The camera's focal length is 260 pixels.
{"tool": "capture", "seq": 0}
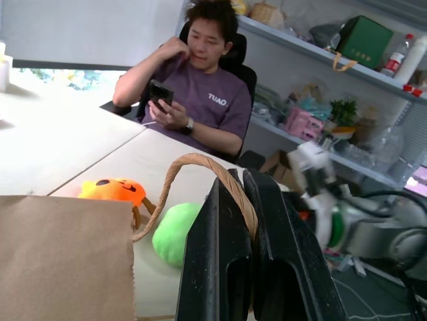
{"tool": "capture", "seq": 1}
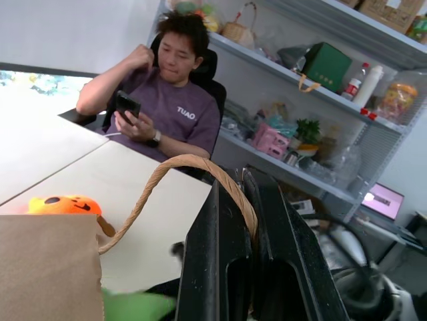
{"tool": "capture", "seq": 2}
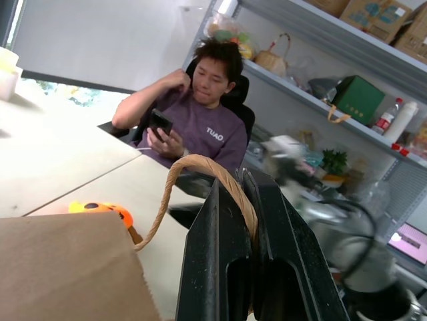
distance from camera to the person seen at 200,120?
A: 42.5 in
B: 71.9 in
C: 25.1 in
A
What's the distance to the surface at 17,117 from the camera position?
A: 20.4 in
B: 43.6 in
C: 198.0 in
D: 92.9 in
A
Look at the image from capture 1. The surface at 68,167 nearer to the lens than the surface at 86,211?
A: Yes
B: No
B
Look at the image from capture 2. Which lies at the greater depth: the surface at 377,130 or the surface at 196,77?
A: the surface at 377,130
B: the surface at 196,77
A
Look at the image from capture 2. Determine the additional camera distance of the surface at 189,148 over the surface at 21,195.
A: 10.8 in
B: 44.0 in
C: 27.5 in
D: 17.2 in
C
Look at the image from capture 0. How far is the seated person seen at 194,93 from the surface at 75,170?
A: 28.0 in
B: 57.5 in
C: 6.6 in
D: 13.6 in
A
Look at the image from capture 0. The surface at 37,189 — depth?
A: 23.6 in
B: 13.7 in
B
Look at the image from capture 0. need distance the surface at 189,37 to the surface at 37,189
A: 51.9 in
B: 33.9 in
B
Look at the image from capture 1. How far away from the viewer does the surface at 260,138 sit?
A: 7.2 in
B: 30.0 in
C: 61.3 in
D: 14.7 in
C
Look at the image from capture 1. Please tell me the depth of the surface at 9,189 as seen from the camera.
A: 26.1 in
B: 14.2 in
B
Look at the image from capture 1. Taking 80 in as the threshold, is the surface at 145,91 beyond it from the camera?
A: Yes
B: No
B
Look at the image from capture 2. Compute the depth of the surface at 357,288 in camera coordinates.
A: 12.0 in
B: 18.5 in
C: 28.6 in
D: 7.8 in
A
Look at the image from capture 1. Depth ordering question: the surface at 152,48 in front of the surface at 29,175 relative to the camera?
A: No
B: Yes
A
